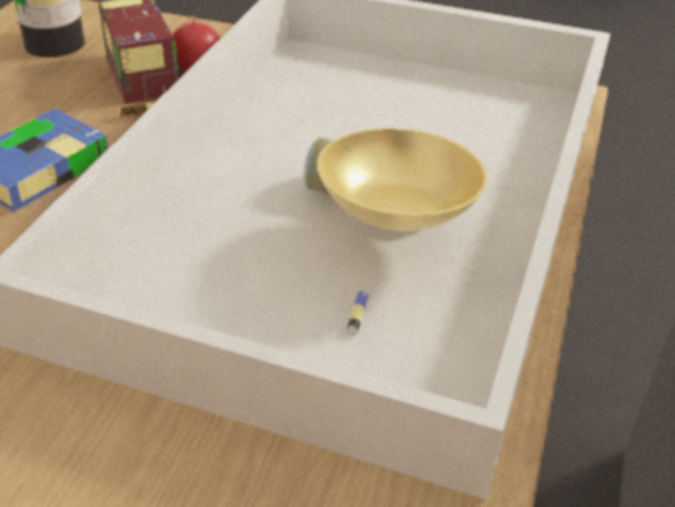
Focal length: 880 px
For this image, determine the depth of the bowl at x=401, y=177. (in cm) Approx. 81.9 cm.
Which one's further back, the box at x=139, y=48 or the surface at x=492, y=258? The box at x=139, y=48.
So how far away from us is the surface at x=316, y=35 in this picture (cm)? Approx. 111.4 cm.
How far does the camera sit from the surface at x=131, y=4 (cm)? Approx. 103.6 cm.
